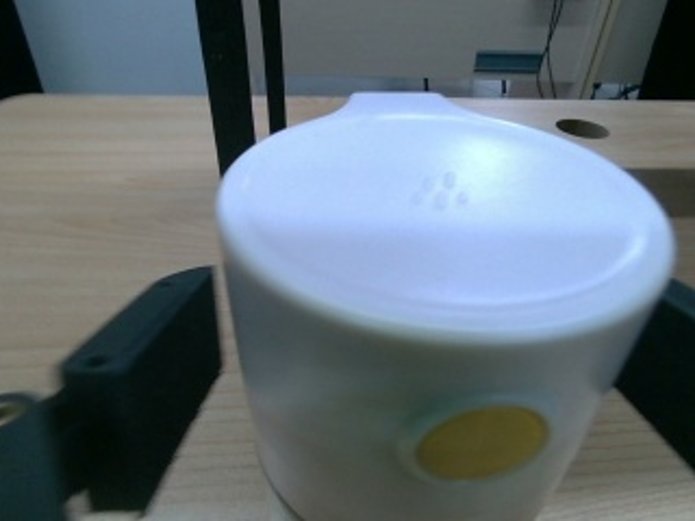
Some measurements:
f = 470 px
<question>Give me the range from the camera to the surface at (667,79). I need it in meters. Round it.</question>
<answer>1.28 meters</answer>
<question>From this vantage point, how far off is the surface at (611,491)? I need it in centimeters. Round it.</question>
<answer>17 centimeters</answer>
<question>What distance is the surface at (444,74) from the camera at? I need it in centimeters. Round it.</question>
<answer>155 centimeters</answer>
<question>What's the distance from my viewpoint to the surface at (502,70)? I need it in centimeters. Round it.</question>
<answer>154 centimeters</answer>
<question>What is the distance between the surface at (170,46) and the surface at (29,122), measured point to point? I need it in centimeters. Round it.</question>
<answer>118 centimeters</answer>
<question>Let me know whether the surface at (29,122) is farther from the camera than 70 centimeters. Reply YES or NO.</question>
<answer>NO</answer>
